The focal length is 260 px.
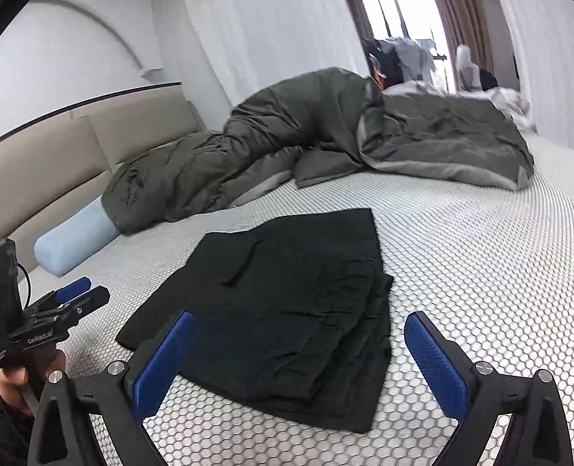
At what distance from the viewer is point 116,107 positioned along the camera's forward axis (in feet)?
4.777

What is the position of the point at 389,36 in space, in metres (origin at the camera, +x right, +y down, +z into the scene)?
(1.569, -3.124, 2.849)

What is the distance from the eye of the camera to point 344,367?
17.4 cm

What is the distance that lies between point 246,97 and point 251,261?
2.054 m

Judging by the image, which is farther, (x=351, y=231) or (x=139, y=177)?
(x=139, y=177)

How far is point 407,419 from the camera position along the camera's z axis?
5.31 inches

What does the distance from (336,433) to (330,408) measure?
0.077ft

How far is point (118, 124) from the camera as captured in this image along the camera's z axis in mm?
1474

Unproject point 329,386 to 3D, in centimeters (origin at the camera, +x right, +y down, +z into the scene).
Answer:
(3.1, 11.6, 16.4)

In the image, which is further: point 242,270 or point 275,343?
point 242,270

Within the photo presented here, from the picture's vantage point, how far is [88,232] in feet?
2.714

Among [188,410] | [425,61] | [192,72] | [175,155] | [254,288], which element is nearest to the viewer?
[188,410]

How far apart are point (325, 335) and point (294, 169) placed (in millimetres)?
710

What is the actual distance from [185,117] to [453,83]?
3900 millimetres

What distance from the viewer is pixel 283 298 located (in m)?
0.258

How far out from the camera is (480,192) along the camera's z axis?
1.335 ft

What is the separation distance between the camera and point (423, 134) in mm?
703

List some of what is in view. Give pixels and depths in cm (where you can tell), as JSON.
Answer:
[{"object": "pale blue bolster", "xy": [73, 243]}, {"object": "beige headboard", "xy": [40, 173]}, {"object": "pants", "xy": [288, 310], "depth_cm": 24.2}]
